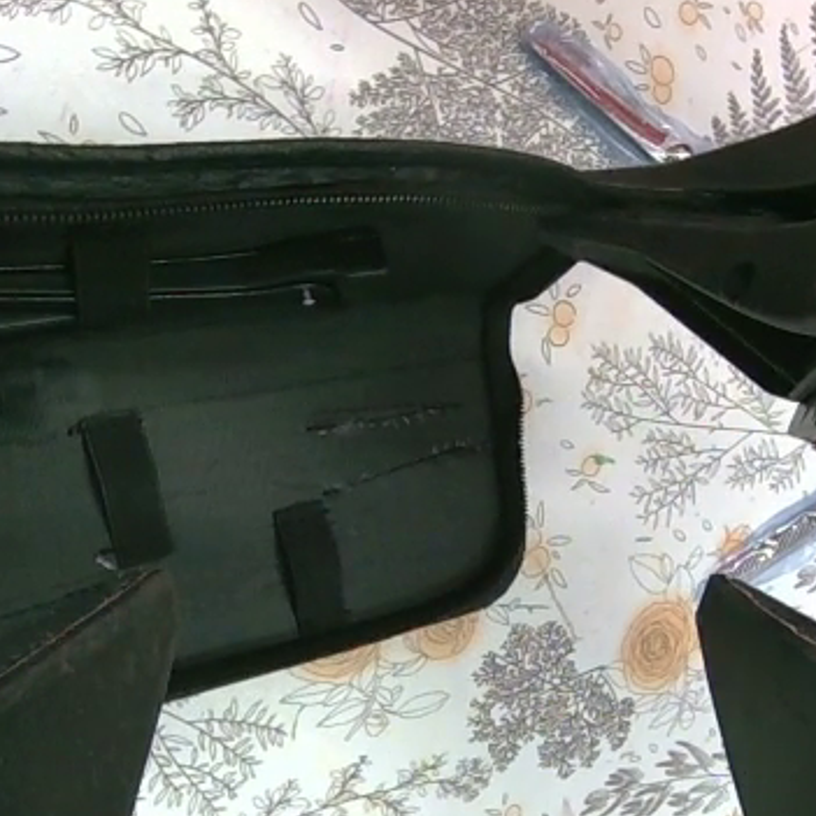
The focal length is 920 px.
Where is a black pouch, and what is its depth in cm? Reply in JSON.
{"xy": [29, 373], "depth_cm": 23.9}
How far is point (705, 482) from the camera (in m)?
0.376
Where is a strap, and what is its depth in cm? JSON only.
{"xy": [303, 524], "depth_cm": 28.8}
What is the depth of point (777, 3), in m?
0.349
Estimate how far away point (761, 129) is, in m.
0.356
